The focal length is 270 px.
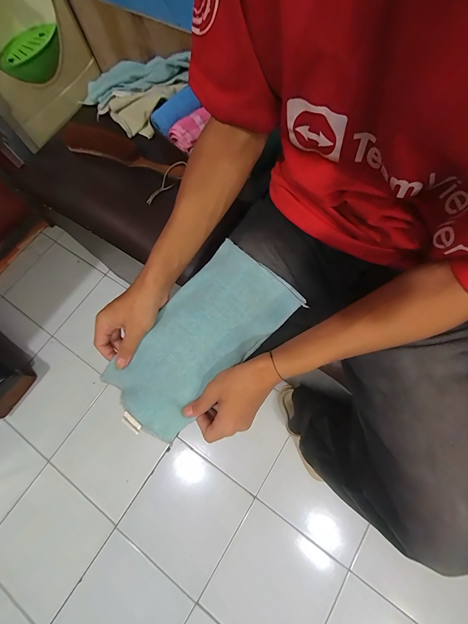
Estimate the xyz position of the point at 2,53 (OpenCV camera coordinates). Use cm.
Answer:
(-52.4, -58.7, 61.9)

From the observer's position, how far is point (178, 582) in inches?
29.54

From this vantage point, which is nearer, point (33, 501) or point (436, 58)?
point (436, 58)

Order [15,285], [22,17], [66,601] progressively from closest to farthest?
1. [22,17]
2. [66,601]
3. [15,285]

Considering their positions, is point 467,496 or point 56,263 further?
point 56,263

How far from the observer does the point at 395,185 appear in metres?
0.255

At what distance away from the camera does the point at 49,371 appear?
980 mm

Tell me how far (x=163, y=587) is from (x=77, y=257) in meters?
1.168

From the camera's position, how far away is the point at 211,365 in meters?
0.357

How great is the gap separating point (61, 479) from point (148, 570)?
37.8 centimetres

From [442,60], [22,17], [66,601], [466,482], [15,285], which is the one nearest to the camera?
[442,60]

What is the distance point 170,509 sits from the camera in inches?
32.47

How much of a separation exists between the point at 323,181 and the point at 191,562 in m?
0.989

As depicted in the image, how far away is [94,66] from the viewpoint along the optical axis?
0.765 m

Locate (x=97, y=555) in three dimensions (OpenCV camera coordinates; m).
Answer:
(-0.400, 0.712, 0.799)

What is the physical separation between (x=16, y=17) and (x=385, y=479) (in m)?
1.203

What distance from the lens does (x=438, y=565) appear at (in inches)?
12.88

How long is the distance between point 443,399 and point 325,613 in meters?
0.845

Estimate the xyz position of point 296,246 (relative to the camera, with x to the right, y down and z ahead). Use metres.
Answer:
(0.083, -0.087, 0.364)

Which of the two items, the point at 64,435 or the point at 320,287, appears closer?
the point at 320,287

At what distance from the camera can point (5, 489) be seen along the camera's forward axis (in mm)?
868

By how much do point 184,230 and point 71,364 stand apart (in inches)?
34.83

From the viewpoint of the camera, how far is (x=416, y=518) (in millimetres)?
329
